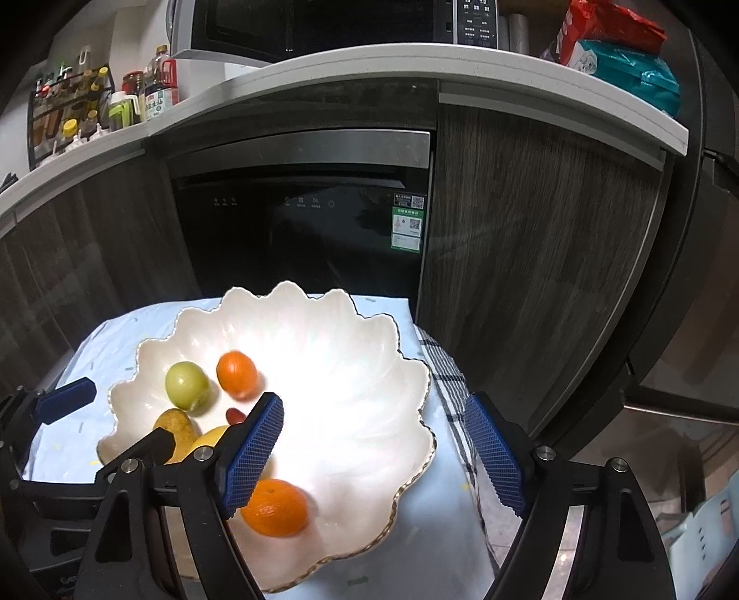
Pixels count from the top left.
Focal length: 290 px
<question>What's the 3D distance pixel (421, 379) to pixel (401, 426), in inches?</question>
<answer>1.5 in</answer>
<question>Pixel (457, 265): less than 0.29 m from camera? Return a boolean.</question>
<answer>False</answer>
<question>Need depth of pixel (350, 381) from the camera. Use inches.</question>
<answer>10.2 in</answer>
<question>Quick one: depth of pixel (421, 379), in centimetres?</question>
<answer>20.1 cm</answer>
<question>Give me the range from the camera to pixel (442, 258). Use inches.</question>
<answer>15.5 in</answer>
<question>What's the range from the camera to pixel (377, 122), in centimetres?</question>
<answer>30.3 cm</answer>
